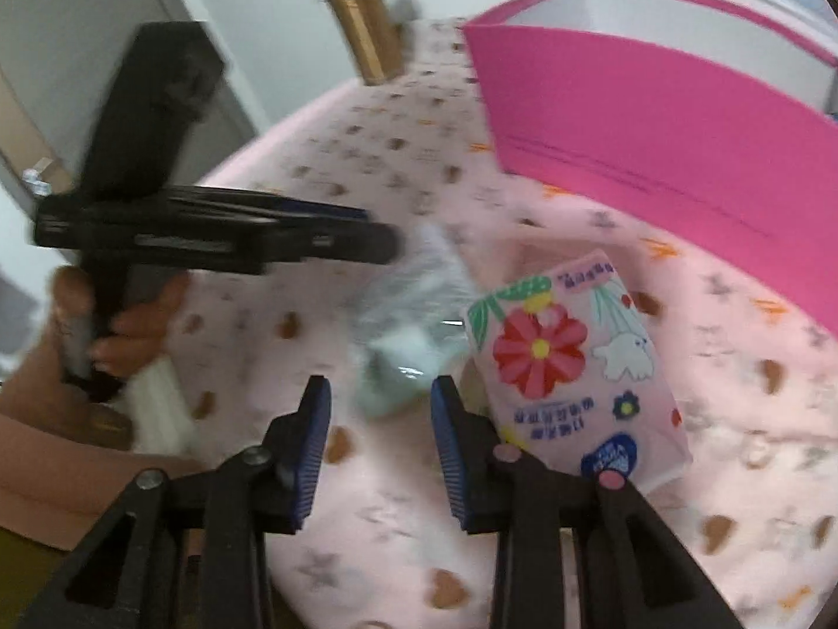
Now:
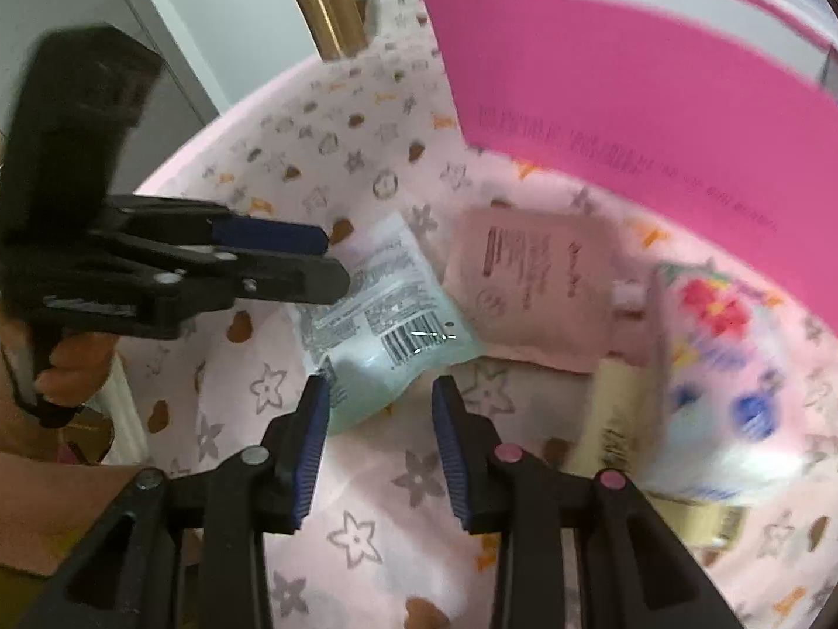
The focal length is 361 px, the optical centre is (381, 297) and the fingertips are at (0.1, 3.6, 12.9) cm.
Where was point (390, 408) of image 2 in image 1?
[421, 396]
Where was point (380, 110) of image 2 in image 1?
[420, 134]
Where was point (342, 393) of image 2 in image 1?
[378, 383]
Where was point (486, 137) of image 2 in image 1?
[517, 162]
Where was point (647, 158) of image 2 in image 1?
[660, 182]
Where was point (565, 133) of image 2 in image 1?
[587, 160]
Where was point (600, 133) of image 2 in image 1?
[619, 160]
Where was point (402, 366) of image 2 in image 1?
[434, 357]
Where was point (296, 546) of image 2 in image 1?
[329, 523]
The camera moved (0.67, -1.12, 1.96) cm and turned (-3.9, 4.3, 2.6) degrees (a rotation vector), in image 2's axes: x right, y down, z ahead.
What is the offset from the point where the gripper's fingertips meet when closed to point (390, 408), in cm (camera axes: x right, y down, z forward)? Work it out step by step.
Match in image 1: (421, 396)
Lens distortion: small
Corrected for the turn = (421, 396) rotated by (3.9, -4.3, -2.6) degrees = (397, 368)
Parallax in y = 368 - 408 = -40 px
Pixels from centre = 368 - 297 = 71 px
Depth = (focal length * move down - pixels from centre * move ahead) / parallax = (361 * (-1.12) - 71 * 1.96) / (-40) = (-404.32 - 139.16) / (-40) = -543.48 / (-40) = 13.6 cm
Right of the camera = (x - centre x) * depth / focal length = (390 - 381) * 13.6 / 361 = 0.3 cm
Down from the camera = (y - centre y) * depth / focal length = (408 - 297) * 13.6 / 361 = 4.2 cm
Offset = (right, down, depth) - fingertips = (0.3, 4.2, 13.6) - (0.1, 3.6, 12.9) = (0.2, 0.6, 0.7) cm
If I closed now, would that point be between the fingertips? yes
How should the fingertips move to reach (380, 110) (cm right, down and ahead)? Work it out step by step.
Match in image 1: (420, 134)
Lens distortion: too large to triangulate
Depth: about 27.8 cm
Right of the camera: about 0.0 cm
Down from the camera: about -15.9 cm
Offset = (right, down, depth) - fingertips = (0.0, -15.9, 27.8) - (0.1, 3.6, 12.9) = (-0.1, -19.5, 14.9) cm
If I closed now, would that point be between the fingertips? no
